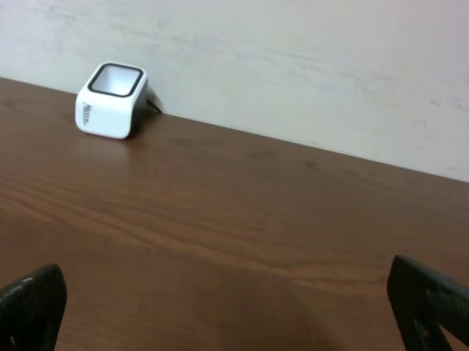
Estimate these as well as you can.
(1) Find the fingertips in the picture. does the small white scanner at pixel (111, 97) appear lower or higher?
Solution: higher
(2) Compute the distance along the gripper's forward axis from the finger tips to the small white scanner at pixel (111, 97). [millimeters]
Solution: 416 millimeters
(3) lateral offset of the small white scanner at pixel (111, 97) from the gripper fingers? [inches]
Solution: left: 6.7 inches
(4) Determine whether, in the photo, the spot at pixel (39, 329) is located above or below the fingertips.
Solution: below
